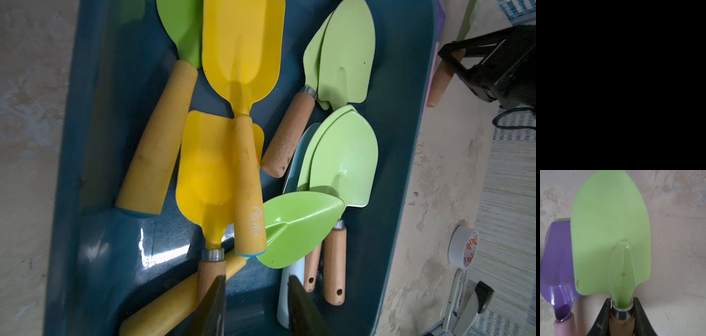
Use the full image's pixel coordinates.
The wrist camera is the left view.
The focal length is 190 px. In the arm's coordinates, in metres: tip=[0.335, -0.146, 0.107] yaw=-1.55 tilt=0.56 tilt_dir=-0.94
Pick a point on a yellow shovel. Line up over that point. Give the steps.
Yellow shovel: pixel (203, 174)
Where the gripper would land: (220, 214)
Error right in the image ≈ -0.012 m
Error up in the image ≈ 0.031 m
Image right, in the arm's axes = (cos(yaw), sin(yaw)) = (cos(-1.55), sin(-1.55)) = (0.021, -1.000)
Image up, in the arm's axes = (-sin(yaw), cos(yaw)) = (1.000, 0.021)
Move = error right × image right + error up × image up = -0.012 × (0.021, -1.000) + 0.031 × (1.000, 0.021) = (0.031, 0.013) m
Target = tip + move = (0.335, -0.146) + (0.031, 0.013) = (0.366, -0.133) m
Distance to move = √(0.031² + 0.013²) = 0.034 m
Lined up already (within 0.02 m)? 0.034 ≥ 0.02, so no
